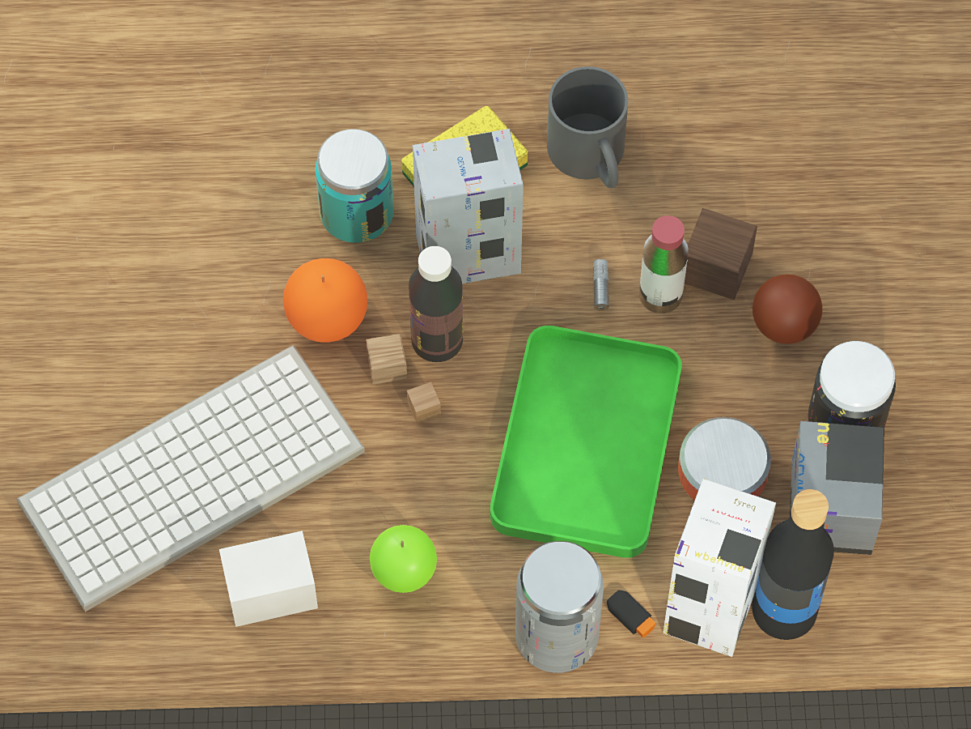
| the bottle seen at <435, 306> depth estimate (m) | 2.61 |
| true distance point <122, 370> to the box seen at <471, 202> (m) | 0.38 |
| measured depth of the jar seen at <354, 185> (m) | 2.68 |
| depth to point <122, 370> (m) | 2.71 |
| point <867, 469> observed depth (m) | 2.57 |
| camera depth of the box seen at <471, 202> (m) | 2.62 |
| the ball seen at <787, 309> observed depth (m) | 2.67 |
